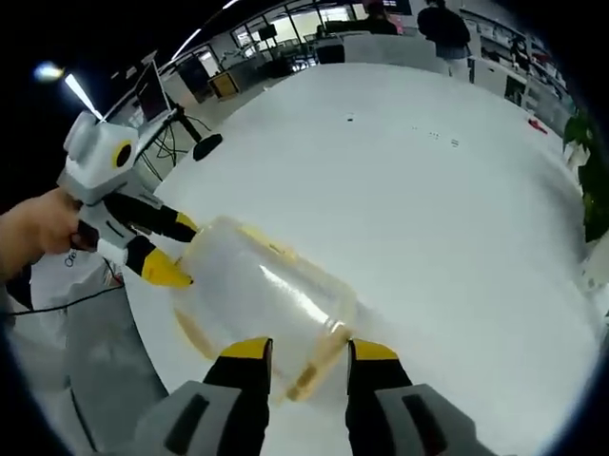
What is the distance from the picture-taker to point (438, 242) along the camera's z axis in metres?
0.190

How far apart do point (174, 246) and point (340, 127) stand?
1.282 feet

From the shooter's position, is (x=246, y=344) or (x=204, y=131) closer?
(x=246, y=344)

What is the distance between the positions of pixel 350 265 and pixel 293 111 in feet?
1.412

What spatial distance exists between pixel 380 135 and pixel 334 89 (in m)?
0.303

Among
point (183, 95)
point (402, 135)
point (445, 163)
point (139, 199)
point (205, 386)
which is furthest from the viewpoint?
point (183, 95)

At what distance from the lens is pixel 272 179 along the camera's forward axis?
12.44 inches

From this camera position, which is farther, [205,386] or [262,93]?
[262,93]

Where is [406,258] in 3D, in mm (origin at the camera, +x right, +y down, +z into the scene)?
(108, 18, 195)

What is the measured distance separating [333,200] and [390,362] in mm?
214

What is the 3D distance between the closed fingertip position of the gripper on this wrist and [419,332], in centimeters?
10.7

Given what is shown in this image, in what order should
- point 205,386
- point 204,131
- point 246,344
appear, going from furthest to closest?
1. point 204,131
2. point 246,344
3. point 205,386

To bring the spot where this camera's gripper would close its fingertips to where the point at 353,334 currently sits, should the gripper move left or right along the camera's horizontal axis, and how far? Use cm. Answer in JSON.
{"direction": "right", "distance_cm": 3.5}

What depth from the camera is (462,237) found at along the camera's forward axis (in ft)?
0.597

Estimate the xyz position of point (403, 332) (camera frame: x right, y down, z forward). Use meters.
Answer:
(0.094, 0.087, 0.162)

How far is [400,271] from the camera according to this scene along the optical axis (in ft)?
0.628

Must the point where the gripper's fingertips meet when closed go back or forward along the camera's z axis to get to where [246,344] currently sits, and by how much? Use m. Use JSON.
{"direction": "back", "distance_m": 0.032}

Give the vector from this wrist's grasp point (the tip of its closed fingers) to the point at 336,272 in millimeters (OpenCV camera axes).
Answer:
(21, -23, 85)

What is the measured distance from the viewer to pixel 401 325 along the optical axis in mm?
166

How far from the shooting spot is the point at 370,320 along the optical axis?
178 mm

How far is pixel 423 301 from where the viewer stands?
0.169 metres

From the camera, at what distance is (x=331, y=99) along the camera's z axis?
1.376ft

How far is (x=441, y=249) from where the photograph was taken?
18.6 cm

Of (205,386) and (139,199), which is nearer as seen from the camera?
(205,386)

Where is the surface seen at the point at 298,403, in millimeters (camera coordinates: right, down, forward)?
(-8, 164, 155)

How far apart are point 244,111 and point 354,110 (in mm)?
410

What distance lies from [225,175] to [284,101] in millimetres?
333
